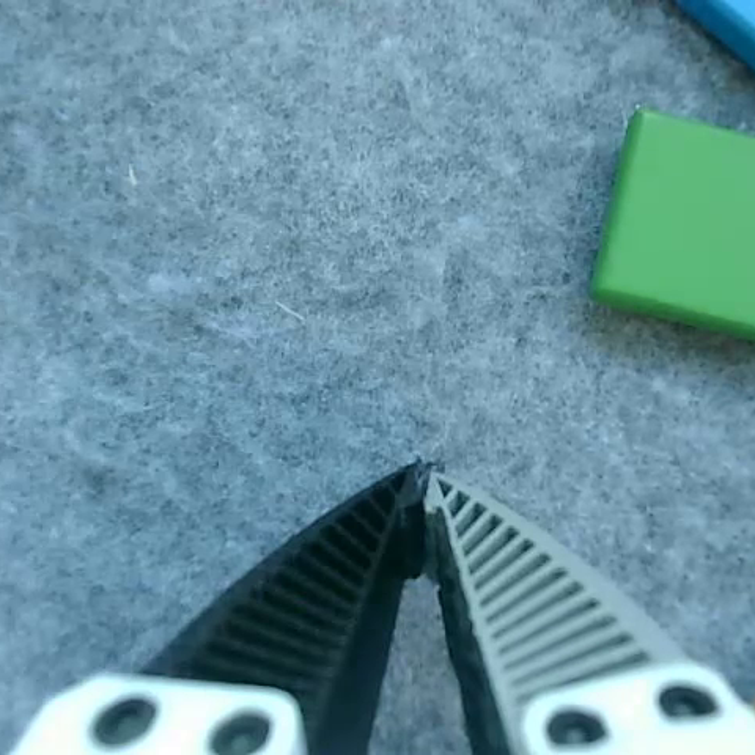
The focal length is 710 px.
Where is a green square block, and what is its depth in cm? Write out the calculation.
Location: (710, 220)
Opposite edges: (685, 323), (731, 130)
Span in pixels = sqrt((731 - 685)^2 + (323 - 130)^2) = 198 px
Real span: about 3.5 cm
Depth = focal length * real span / span in pixels = 710 * 3.5 / 198 = 12.6 cm
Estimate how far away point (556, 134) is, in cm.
13.7
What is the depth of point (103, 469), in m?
0.133
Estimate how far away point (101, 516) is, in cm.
13.2
